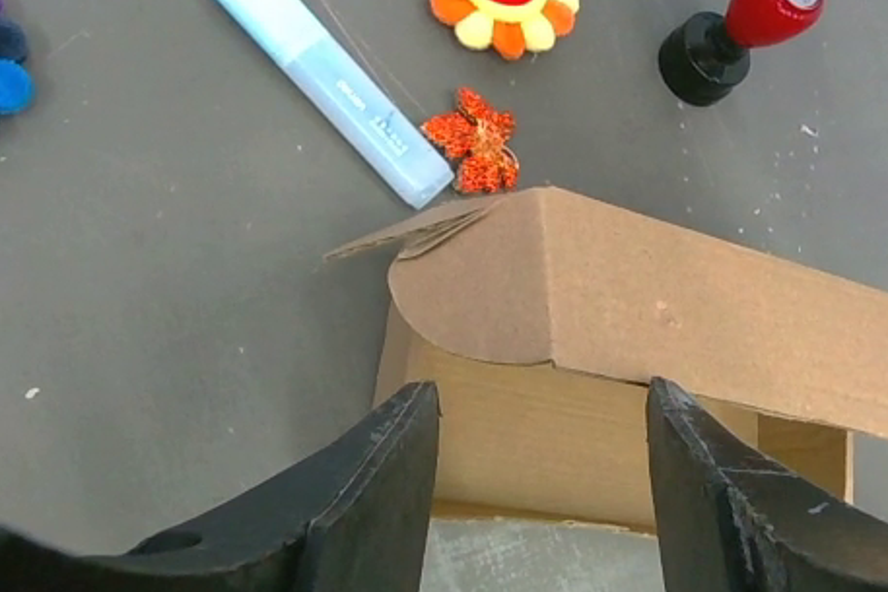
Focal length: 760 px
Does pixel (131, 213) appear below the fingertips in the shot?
no

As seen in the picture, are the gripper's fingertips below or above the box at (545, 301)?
below

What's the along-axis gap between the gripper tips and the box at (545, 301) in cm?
1.5 centimetres

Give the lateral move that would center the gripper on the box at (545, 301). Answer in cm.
right: 0.1 centimetres

